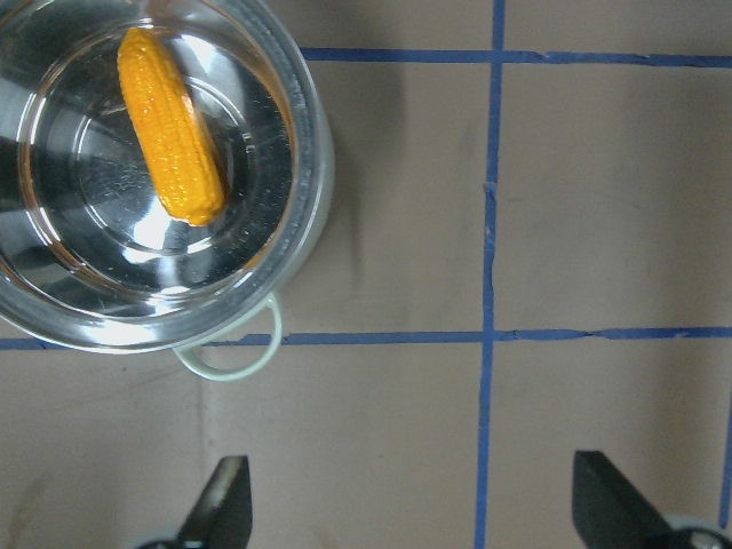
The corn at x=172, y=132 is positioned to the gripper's left.
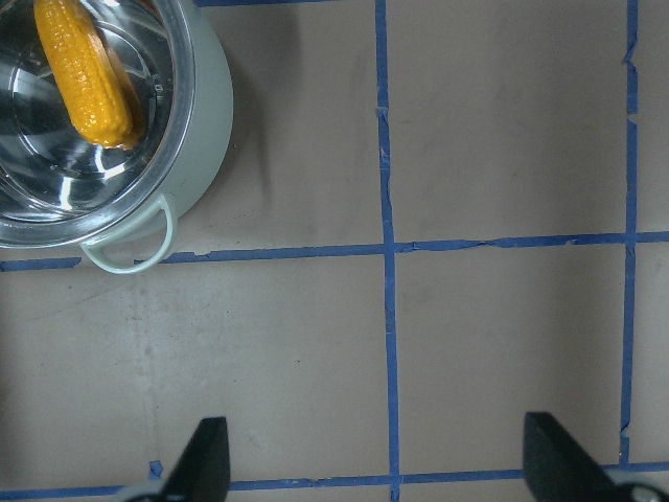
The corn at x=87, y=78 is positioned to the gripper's left.
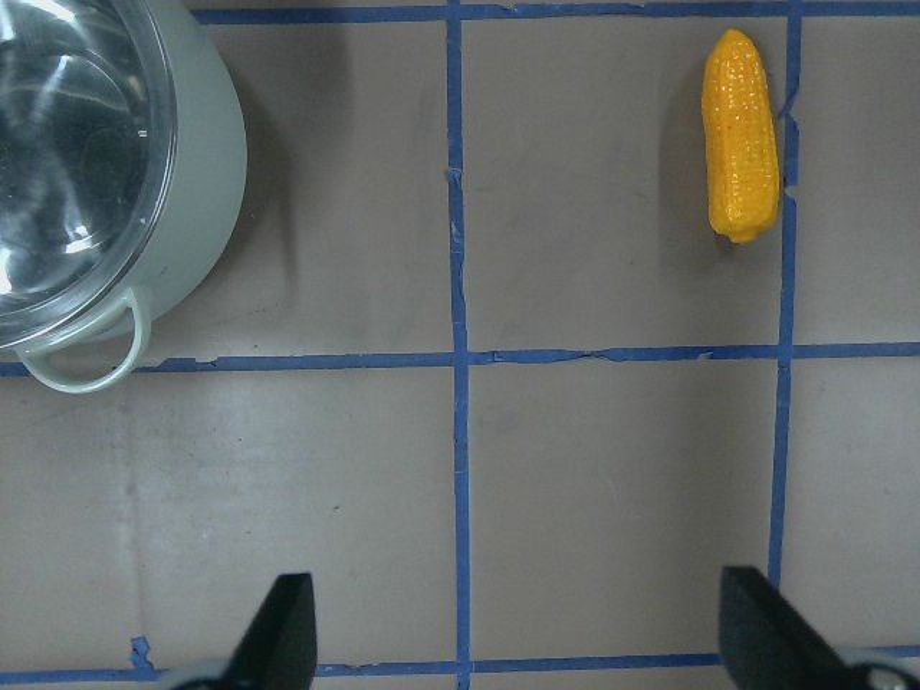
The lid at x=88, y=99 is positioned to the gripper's left.
